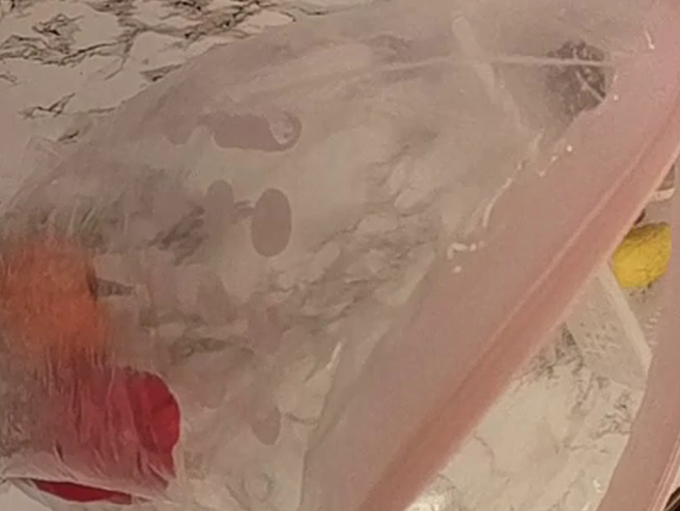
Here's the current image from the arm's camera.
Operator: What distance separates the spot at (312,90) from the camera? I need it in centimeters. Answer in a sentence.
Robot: The distance from the camera to the spot at (312,90) is 39.4 cm.
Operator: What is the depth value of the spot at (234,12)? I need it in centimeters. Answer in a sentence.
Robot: The camera sees the spot at (234,12) at a depth of 39.8 cm.
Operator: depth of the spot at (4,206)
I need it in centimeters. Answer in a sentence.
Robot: The range from the camera to the spot at (4,206) is 31.0 cm.
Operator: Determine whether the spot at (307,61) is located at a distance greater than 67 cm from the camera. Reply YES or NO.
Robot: NO
